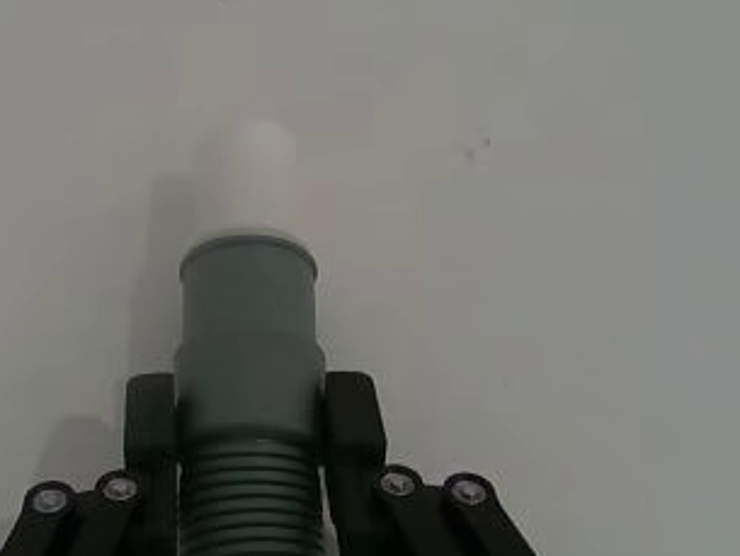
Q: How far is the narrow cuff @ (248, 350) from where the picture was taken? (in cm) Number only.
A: 16.2
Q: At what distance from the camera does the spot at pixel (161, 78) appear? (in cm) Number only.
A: 22.7
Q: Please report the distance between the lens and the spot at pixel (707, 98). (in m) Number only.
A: 0.249
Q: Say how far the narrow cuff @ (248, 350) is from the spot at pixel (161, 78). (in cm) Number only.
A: 9.4
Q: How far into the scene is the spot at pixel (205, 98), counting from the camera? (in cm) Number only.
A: 22.5
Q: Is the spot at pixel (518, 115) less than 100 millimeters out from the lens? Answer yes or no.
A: no
